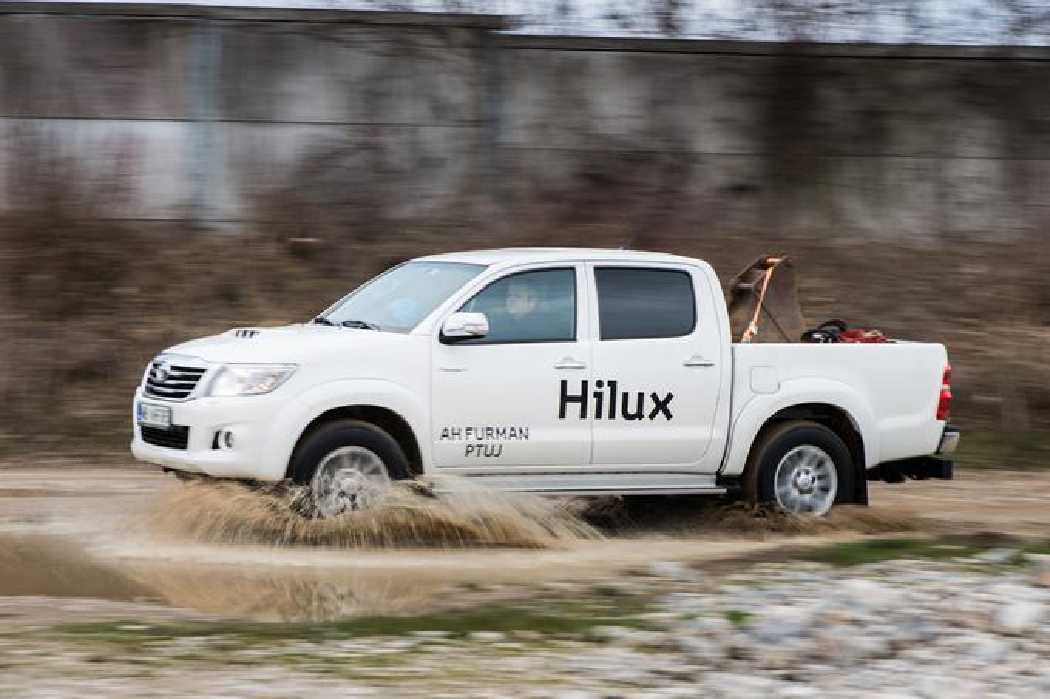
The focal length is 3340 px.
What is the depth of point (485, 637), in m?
15.10
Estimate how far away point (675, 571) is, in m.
18.97
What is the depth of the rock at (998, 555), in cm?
1976.6
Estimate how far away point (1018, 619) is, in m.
15.77
